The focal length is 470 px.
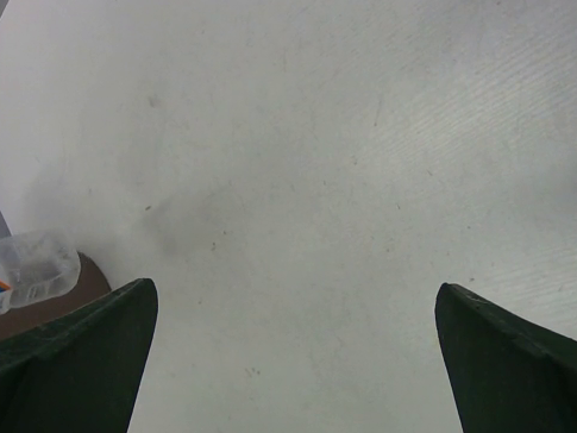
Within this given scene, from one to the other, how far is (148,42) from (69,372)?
0.48 m

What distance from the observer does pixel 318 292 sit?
44.9cm

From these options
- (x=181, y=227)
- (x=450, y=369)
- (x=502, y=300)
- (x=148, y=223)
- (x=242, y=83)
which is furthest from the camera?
(x=148, y=223)

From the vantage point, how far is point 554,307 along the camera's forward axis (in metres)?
0.32

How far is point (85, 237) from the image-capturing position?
0.69m

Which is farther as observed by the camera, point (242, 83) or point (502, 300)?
point (242, 83)

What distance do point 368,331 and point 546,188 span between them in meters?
0.20

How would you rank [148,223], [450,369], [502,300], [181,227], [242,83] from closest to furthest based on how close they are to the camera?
[450,369], [502,300], [242,83], [181,227], [148,223]

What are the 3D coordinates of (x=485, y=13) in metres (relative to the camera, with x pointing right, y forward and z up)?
(0.131, 0.309, 0.135)

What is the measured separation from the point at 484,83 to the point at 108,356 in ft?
0.98

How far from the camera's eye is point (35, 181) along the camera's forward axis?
28.91 inches

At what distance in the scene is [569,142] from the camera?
0.29 m

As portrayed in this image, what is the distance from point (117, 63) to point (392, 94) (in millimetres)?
346

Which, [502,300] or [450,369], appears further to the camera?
[502,300]

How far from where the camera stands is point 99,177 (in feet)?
2.06

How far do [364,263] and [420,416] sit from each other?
148mm

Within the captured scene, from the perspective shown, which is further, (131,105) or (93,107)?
(93,107)

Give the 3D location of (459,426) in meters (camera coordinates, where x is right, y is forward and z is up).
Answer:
(0.147, 0.389, -0.180)

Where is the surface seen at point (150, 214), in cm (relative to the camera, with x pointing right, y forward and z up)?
(-16.8, 57.8, 0.2)

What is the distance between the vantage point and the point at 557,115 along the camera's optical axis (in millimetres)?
296

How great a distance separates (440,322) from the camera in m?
0.14

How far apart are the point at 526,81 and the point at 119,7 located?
1.417ft

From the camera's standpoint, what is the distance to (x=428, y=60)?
1.109 ft
